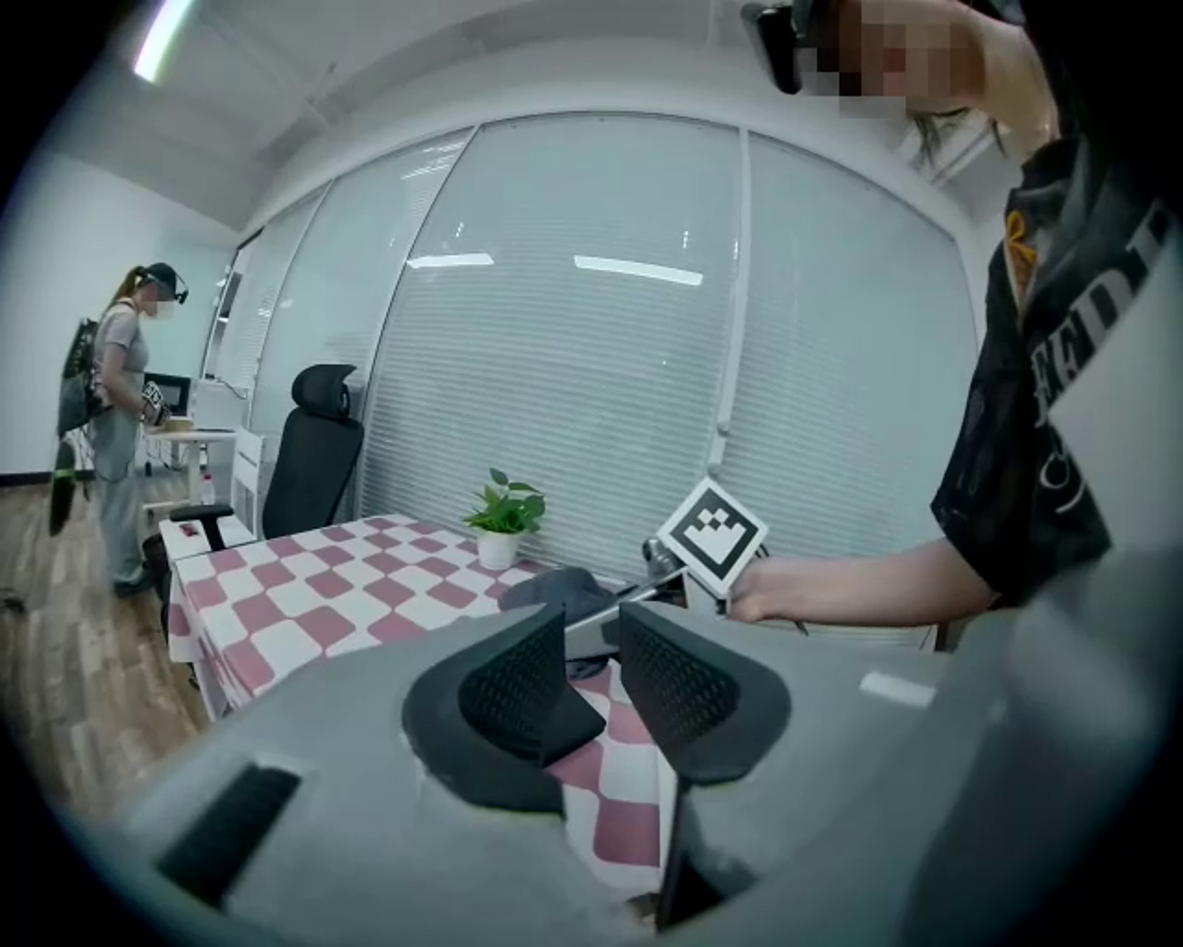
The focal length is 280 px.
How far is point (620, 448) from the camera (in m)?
0.707
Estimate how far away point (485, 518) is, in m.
0.591
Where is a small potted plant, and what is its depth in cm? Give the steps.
Position in the image: (514, 507)
Opposite edges: (481, 563), (522, 483)
Apparent span = sqrt((522 - 481)^2 + (563 - 483)^2) = 90 px
Real span: about 21.3 cm
Distance from the camera = focal length * real span / apparent span = 280 * 21.3 / 90 = 66.3 cm
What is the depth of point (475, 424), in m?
0.762
